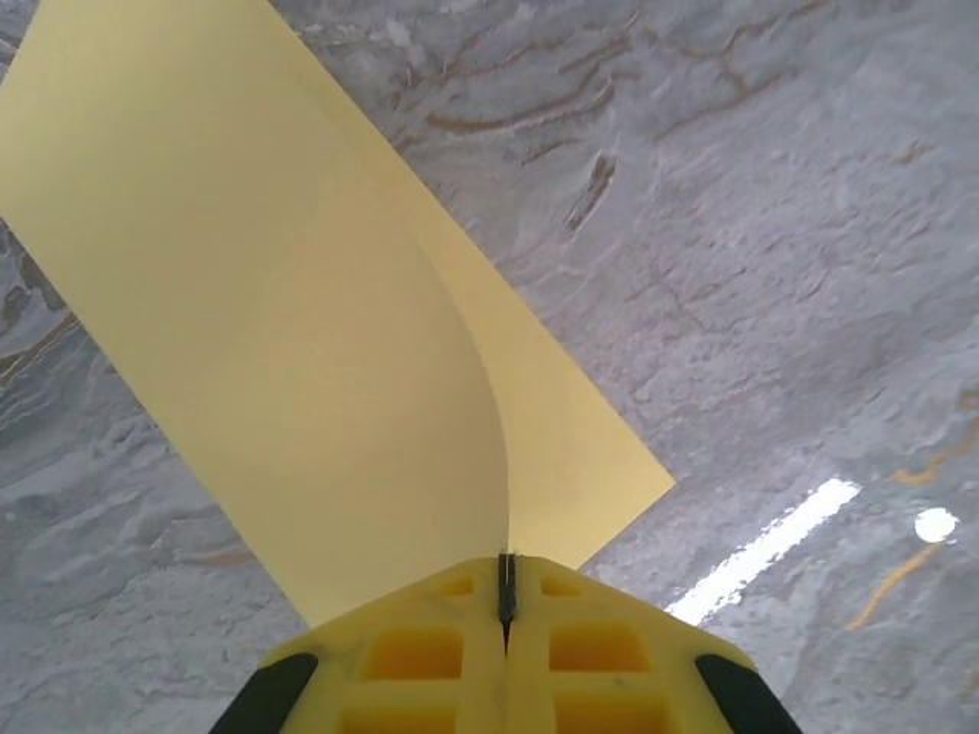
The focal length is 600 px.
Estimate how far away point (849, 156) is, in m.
0.167
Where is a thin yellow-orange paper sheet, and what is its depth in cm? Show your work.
Position in the image: (328, 350)
Endpoints: (154, 415), (423, 189)
Size in pixels = sqrt((423 - 154)**2 + (415 - 189)**2) = 351 px
Actual size ~ 9.4 cm
Depth = focal length * actual size / size in pixels = 600 * 9.4 / 351 = 16.1 cm
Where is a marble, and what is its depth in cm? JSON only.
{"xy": [725, 191], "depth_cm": 16.6}
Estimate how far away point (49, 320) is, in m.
0.161
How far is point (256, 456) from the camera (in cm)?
15.5
